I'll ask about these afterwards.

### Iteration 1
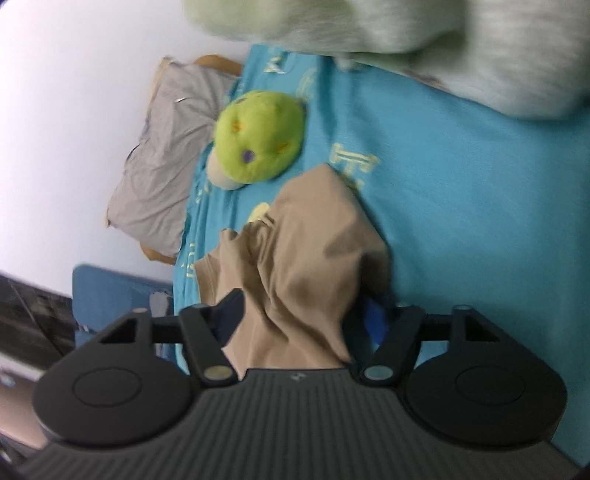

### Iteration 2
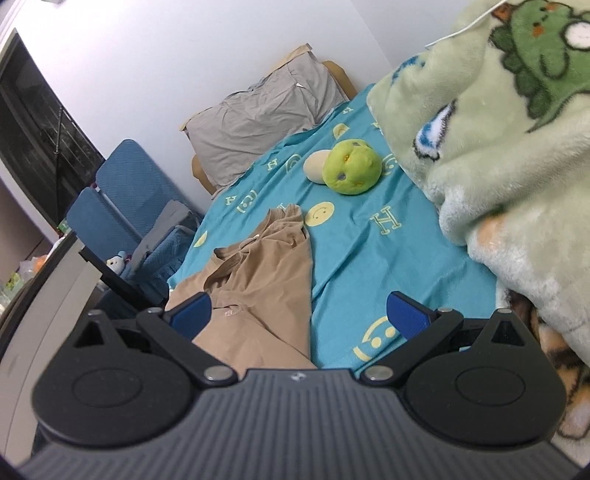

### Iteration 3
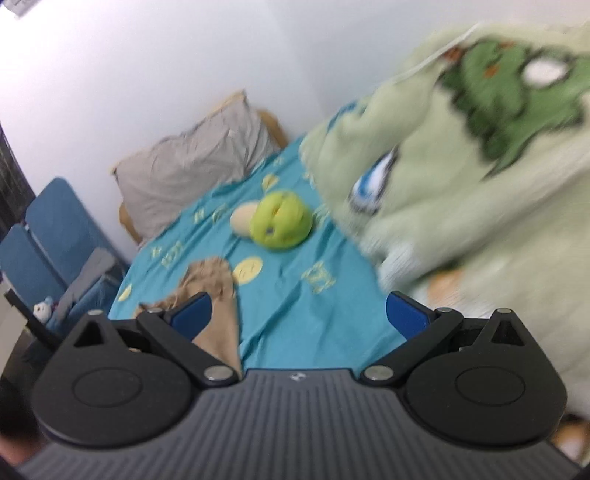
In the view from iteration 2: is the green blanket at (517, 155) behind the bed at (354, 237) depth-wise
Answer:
No

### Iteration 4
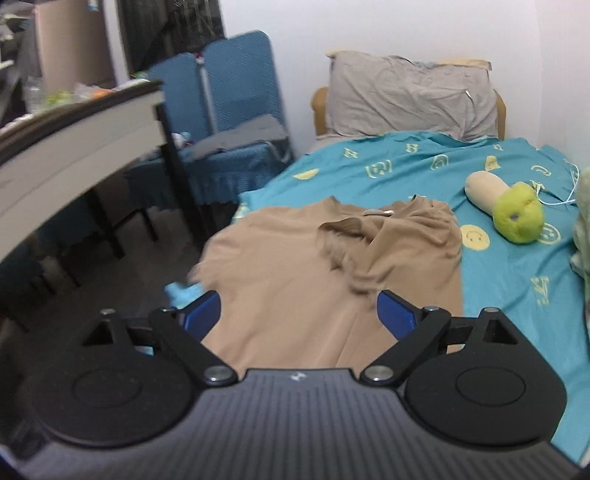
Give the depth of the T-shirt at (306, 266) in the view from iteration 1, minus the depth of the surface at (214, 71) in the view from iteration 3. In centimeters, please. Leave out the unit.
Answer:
-90.6
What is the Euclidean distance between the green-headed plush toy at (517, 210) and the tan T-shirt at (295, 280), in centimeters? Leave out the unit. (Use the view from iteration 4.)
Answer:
40.8

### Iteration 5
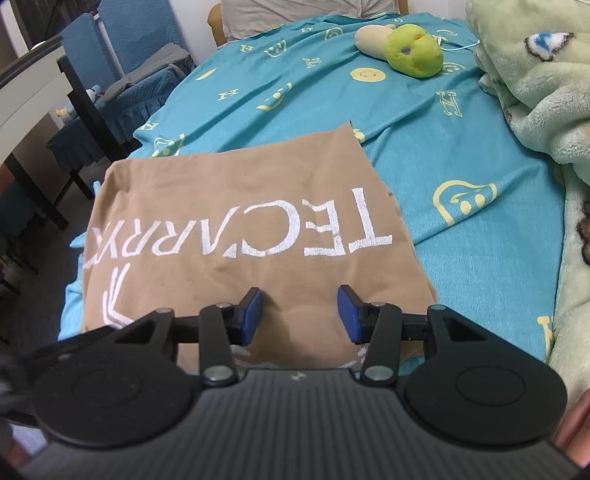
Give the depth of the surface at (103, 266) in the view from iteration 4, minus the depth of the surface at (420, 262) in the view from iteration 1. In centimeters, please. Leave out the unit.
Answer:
112.4
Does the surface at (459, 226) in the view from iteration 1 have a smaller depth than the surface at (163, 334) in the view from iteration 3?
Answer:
No
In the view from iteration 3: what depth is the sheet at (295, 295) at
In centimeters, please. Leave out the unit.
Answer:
41.1
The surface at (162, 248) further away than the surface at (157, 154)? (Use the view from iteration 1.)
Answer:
Yes
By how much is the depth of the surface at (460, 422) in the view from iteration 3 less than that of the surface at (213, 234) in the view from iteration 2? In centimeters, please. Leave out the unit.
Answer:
77.6
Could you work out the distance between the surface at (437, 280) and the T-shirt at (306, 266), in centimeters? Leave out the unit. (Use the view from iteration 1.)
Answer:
7.9
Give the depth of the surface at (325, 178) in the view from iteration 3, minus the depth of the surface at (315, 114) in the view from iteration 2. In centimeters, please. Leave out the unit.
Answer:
-68.6
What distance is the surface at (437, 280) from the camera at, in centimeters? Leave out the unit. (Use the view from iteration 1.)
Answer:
13.0
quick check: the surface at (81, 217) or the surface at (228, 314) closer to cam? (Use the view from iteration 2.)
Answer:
surface at (228, 314)
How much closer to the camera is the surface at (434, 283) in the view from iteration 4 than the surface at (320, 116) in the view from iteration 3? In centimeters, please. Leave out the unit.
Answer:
99.2
